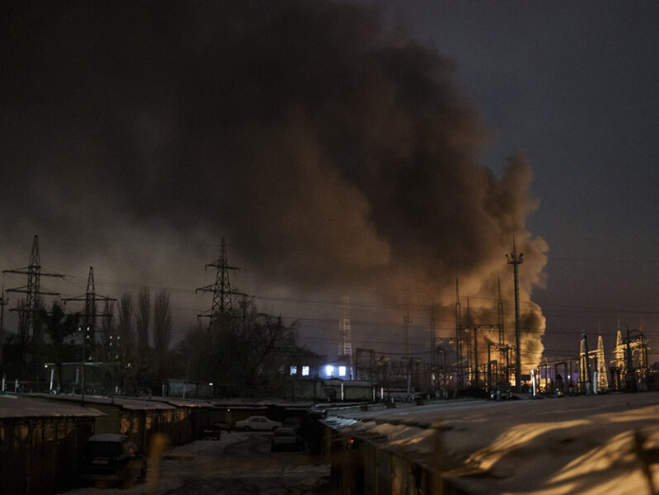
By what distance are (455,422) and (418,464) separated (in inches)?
133

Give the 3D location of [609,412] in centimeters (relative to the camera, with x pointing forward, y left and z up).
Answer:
(1006, -364, -214)

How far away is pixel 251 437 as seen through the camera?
187 ft

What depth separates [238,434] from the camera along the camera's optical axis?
60280 mm

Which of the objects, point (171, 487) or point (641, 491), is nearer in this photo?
point (641, 491)

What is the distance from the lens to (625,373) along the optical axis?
154ft

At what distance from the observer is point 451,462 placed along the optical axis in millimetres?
10335

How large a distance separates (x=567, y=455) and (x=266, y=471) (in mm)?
25714

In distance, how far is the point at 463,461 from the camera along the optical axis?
10062 mm

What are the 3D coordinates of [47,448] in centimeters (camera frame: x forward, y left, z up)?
(2330, 898, -639)

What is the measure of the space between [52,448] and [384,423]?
11.0m

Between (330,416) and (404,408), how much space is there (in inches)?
297

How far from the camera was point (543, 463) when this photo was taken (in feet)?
26.3

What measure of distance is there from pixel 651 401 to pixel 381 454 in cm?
595

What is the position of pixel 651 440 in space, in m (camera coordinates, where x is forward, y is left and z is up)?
(6.74, -2.79, -1.68)

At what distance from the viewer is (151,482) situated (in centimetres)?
2693

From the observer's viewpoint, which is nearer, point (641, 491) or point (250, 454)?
point (641, 491)

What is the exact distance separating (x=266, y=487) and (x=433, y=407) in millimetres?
8068

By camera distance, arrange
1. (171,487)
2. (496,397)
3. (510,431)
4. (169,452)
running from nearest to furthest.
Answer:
(510,431) < (171,487) < (169,452) < (496,397)

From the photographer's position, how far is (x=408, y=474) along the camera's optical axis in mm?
11975

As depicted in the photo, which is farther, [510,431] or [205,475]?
[205,475]

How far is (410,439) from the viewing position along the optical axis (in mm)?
14803

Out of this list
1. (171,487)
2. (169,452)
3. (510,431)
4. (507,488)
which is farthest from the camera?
(169,452)
